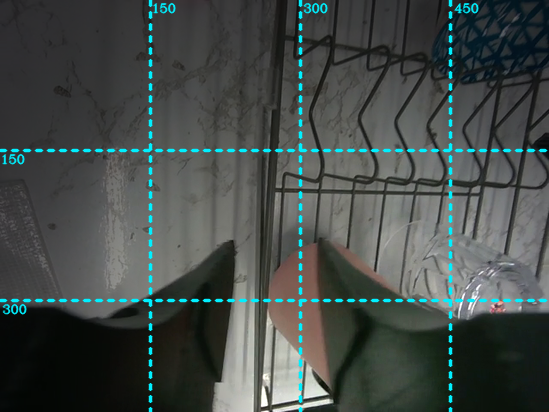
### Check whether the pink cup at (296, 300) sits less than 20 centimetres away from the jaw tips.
Yes.

